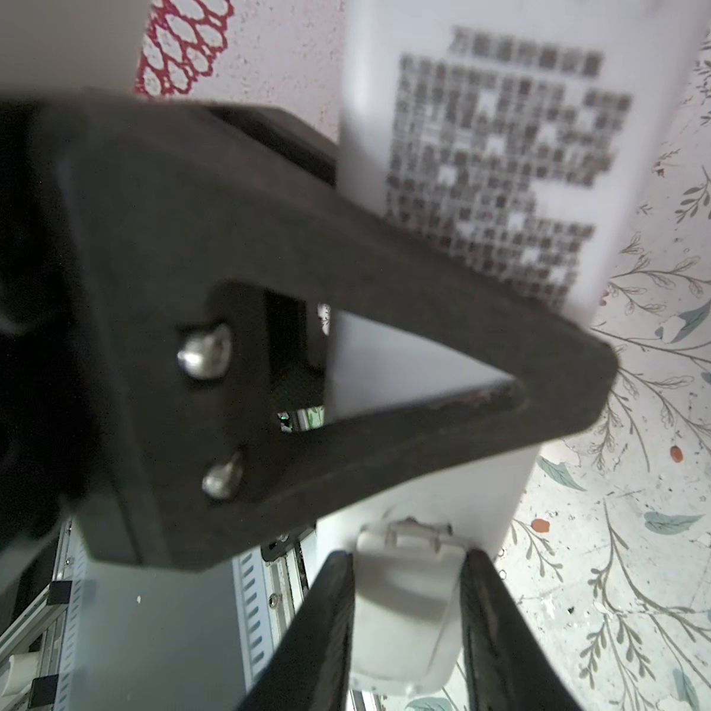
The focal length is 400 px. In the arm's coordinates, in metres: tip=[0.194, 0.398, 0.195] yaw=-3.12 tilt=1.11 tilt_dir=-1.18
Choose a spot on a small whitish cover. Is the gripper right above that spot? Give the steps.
Small whitish cover: at (404, 621)
Where the gripper would land: (404, 571)
Error right in the image ≈ -0.006 m
Error up in the image ≈ -0.010 m
Image right, in the arm's axes = (cos(yaw), sin(yaw)) = (cos(-3.12), sin(-3.12)) = (-1.000, -0.022)
Image up, in the arm's axes = (-sin(yaw), cos(yaw)) = (0.022, -1.000)
Move = error right × image right + error up × image up = -0.006 × (-1.000, -0.022) + (-0.010) × (0.022, -1.000) = (0.006, 0.010) m
Target = tip + move = (0.194, 0.398) + (0.006, 0.010) = (0.200, 0.408) m
Distance to move = √(0.006² + 0.010²) = 0.012 m
Lined up (within 0.02 m)? 0.012 < 0.02, so yes
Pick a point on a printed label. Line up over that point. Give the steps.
Printed label: at (509, 172)
Where the gripper would land: (404, 571)
Error right in the image ≈ 0.053 m
Error up in the image ≈ 0.045 m
Image right, in the arm's axes = (cos(yaw), sin(yaw)) = (cos(-3.12), sin(-3.12)) = (-1.000, -0.022)
Image up, in the arm's axes = (-sin(yaw), cos(yaw)) = (0.022, -1.000)
Move = error right × image right + error up × image up = 0.053 × (-1.000, -0.022) + 0.045 × (0.022, -1.000) = (-0.052, -0.046) m
Target = tip + move = (0.194, 0.398) + (-0.052, -0.046) = (0.142, 0.352) m
Distance to move = √((-0.052)² + (-0.046)²) = 0.069 m
Lined up already (within 0.02 m)? 0.069 ≥ 0.02, so no
